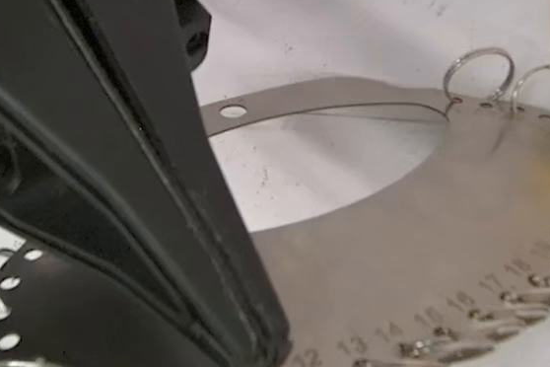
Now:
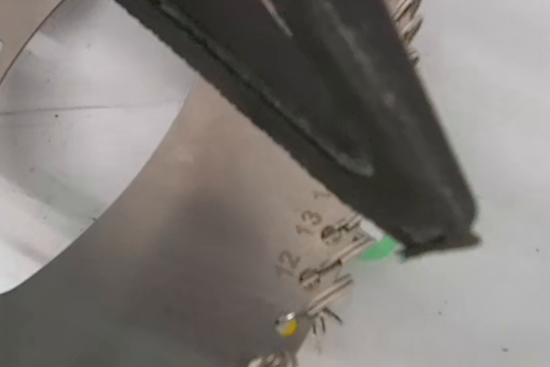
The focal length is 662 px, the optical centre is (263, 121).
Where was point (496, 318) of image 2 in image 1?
out of view
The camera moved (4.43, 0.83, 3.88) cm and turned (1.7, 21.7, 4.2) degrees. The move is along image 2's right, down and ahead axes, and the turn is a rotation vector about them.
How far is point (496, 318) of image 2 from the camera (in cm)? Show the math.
Same point in image 1: out of view, so can't triangulate
Estimated depth: about 18.2 cm
